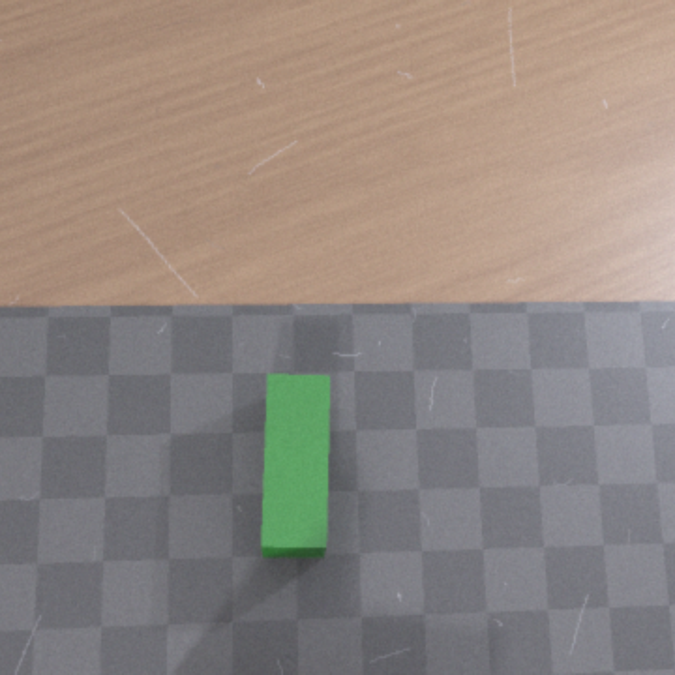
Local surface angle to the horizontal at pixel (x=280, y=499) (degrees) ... 0 degrees
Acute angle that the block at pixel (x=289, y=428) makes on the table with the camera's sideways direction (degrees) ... 89 degrees
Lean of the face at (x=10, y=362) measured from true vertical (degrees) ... 90 degrees
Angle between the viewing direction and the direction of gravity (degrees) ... 17 degrees
